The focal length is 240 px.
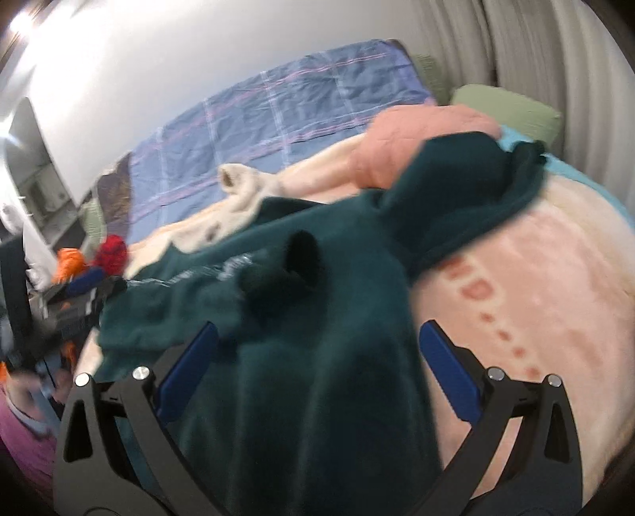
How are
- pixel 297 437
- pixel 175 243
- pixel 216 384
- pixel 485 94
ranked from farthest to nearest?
1. pixel 485 94
2. pixel 175 243
3. pixel 216 384
4. pixel 297 437

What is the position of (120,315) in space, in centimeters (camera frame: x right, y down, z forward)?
(-31.2, 10.1, 28.3)

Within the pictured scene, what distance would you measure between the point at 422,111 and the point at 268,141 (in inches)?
28.12

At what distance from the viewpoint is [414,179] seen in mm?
254

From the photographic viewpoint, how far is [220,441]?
15.5 cm

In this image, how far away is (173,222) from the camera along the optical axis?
904mm

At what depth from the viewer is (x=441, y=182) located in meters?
0.250

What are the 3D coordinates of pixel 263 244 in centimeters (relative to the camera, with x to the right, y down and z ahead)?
(-7.0, -1.0, 31.1)

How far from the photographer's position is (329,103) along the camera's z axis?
2.950 feet

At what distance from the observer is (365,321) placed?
187 millimetres

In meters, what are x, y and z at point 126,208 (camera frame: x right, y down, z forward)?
(-1.091, -0.245, 1.064)

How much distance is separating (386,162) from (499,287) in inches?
11.78

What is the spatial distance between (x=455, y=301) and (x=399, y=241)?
0.078 metres

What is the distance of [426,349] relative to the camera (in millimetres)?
102

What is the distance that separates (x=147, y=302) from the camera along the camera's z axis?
0.293 m

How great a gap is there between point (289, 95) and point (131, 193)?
974mm

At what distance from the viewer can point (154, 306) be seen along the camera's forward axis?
287 mm

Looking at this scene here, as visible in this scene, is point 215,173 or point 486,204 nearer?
point 486,204

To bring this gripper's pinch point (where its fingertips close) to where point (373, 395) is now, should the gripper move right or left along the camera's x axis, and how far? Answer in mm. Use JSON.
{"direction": "right", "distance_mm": 36}

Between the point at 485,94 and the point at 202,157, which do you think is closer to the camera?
the point at 485,94

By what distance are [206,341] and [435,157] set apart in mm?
300

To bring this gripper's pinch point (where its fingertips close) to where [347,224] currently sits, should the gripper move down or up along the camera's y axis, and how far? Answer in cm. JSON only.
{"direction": "up", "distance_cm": 6.7}

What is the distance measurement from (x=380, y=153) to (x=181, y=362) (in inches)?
17.19

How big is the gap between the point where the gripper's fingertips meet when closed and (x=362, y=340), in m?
0.063

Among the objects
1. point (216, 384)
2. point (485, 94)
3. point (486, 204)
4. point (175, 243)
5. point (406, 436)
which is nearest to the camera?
point (406, 436)

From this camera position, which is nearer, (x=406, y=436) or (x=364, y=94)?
(x=406, y=436)

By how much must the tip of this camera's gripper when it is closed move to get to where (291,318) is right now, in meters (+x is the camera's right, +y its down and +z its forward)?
(-0.027, 0.028, 0.100)
